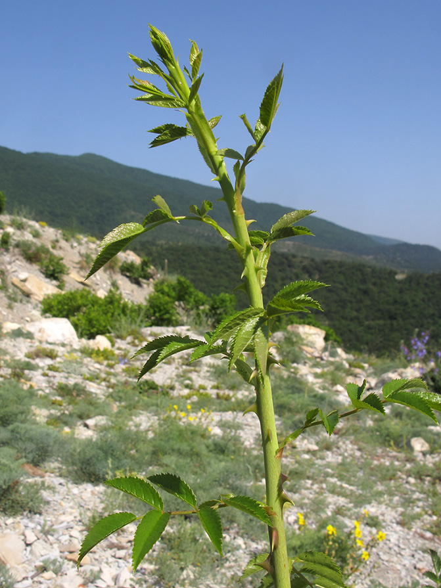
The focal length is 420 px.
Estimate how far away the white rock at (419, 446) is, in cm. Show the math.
Opposite edges: (410, 445), (429, 445)
True span ≈ 23.3 cm
Span in the image = 429 − 410 = 19 px
Distance = focal length × true span ÷ span in the image = 420 × 23.3 ÷ 19 = 515.1 cm
